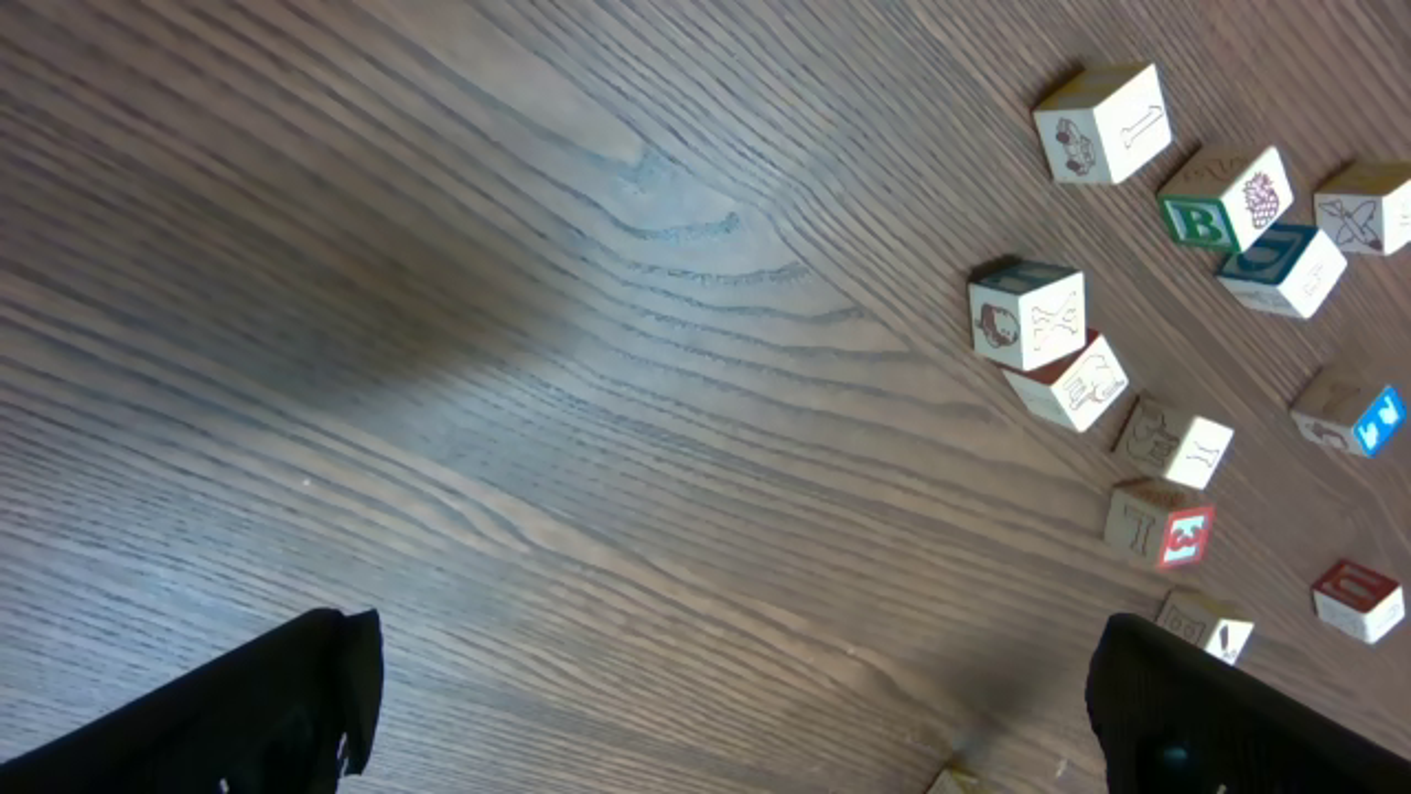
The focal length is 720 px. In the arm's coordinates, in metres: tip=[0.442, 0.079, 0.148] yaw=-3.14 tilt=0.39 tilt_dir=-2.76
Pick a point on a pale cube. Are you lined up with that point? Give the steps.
Pale cube: at (1099, 120)
Where the gripper would land: (536, 360)
Error right in the picture ≈ 0.193 m
Error up in the picture ≈ 0.079 m
Picture right, in the arm's axes = (cos(yaw), sin(yaw)) = (cos(-3.14), sin(-3.14)) = (-1.000, -0.002)
Picture up, in the arm's axes = (-sin(yaw), cos(yaw)) = (0.002, -1.000)
Move = error right × picture right + error up × picture up = 0.193 × (-1.000, -0.002) + 0.079 × (0.002, -1.000) = (-0.193, -0.079) m
Target = tip + move = (0.442, 0.079) + (-0.193, -0.079) = (0.249, 0.000) m
Distance to move = √((-0.193)² + (-0.079)²) = 0.209 m
Lined up (within 0.02 m)? 0.209 ≥ 0.02, so no
